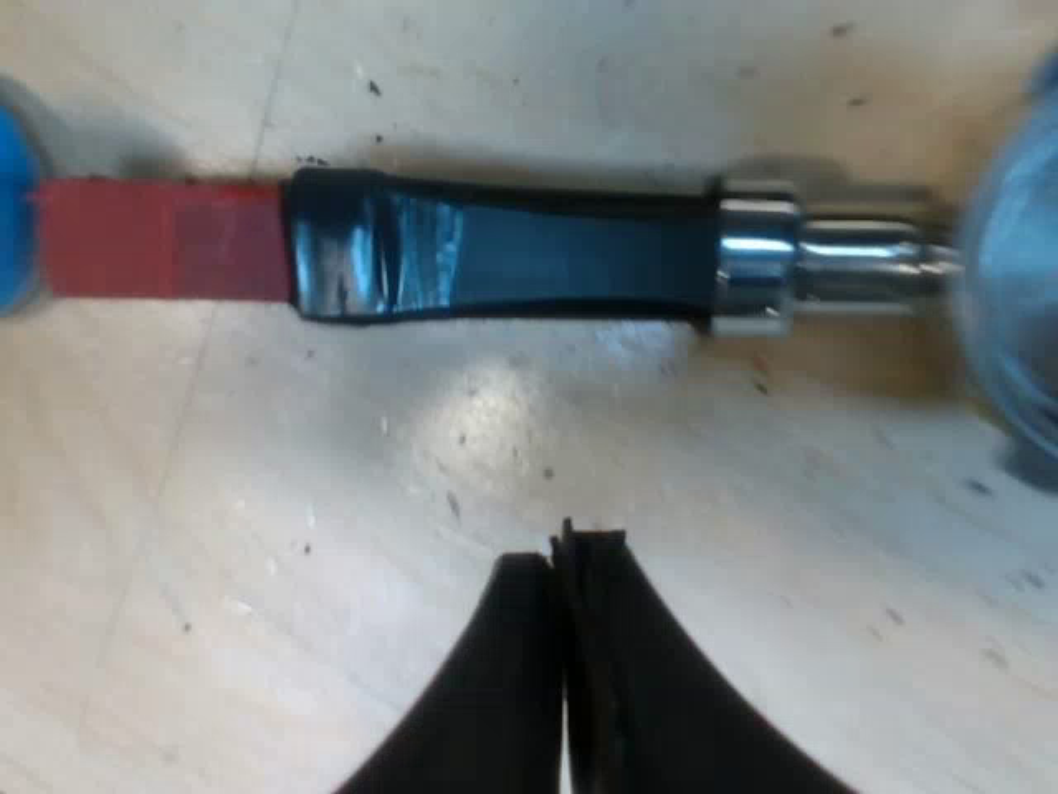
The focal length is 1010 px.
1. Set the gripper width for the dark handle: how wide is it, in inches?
0.8 in or so.
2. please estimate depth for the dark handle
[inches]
Around 6.6 in.
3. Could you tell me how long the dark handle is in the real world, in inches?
It measures roughly 2.8 in.
